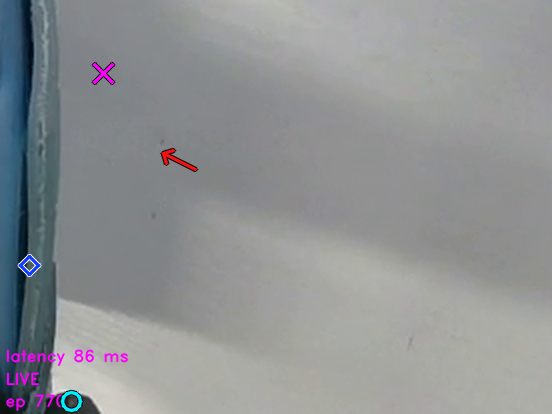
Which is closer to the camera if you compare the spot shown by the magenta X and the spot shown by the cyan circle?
spot shown by the cyan circle

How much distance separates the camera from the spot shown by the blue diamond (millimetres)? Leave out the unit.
122

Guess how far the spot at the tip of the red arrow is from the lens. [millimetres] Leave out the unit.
205

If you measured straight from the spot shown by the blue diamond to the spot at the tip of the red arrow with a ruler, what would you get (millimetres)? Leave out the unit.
86

